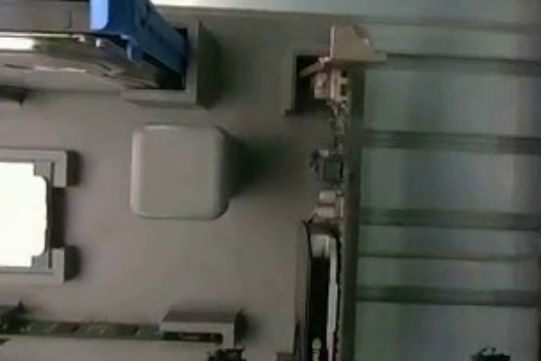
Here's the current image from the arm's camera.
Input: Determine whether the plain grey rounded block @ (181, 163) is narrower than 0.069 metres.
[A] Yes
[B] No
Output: [A]
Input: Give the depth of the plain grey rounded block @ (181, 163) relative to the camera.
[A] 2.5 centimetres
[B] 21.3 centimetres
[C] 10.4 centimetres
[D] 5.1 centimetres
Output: [B]
